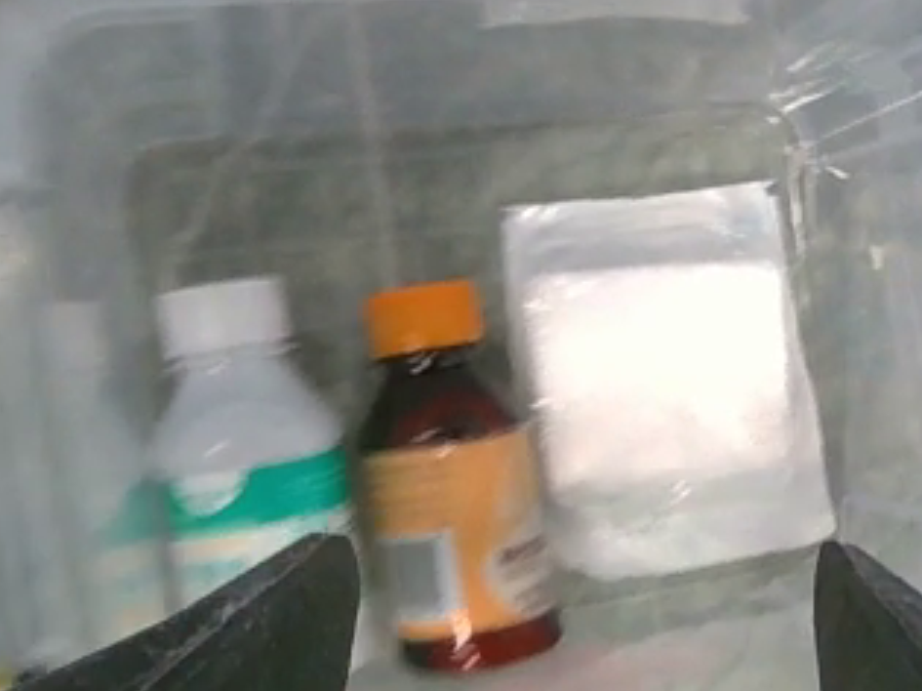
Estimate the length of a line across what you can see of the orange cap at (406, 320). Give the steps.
Real size: about 2.8 cm
Edge pixels: (367, 327), (477, 309)
Size in the image = sqrt((477 - 367)^2 + (327 - 309)^2) = 111 px
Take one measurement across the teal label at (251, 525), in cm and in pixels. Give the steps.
Real size: about 4.1 cm
Edge pixels: (172, 540), (348, 509)
Size in the image = sqrt((348 - 172)^2 + (540 - 509)^2) = 179 px
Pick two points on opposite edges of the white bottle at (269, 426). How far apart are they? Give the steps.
Real size: about 4.4 cm
Edge pixels: (152, 451), (335, 413)
Size in the image = sqrt((335 - 152)^2 + (451 - 413)^2) = 187 px
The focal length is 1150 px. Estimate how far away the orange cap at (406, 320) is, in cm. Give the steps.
Distance = focal length * real size / size in the image = 1150 * 2.8 / 111 = 29.0 cm
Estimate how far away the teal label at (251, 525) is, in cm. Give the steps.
Distance = focal length * real size / size in the image = 1150 * 4.1 / 179 = 26.3 cm
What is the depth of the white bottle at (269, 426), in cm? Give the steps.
Distance = focal length * real size / size in the image = 1150 * 4.4 / 187 = 27.1 cm
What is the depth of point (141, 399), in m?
0.30
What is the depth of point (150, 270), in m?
0.30
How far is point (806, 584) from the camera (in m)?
0.37
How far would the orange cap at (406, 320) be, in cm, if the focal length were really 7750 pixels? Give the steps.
Distance = focal length * real size / size in the image = 7750 * 2.8 / 111 = 195.5 cm
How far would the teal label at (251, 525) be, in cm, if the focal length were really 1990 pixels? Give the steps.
Distance = focal length * real size / size in the image = 1990 * 4.1 / 179 = 45.6 cm
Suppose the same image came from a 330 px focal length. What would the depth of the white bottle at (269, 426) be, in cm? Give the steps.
Distance = focal length * real size / size in the image = 330 * 4.4 / 187 = 7.8 cm
